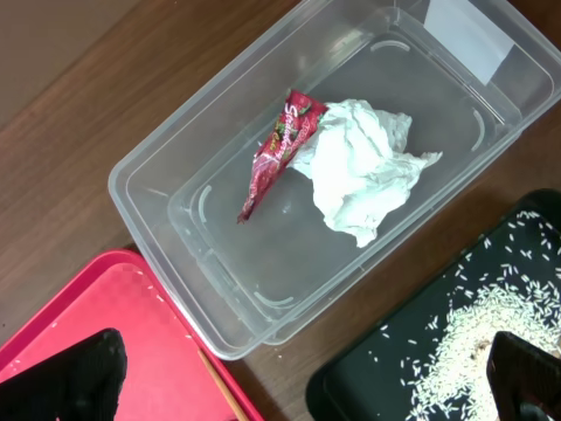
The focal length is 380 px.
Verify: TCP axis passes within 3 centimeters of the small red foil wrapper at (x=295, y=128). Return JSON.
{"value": true}
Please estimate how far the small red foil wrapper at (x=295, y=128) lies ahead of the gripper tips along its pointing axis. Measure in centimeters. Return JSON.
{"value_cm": 28}
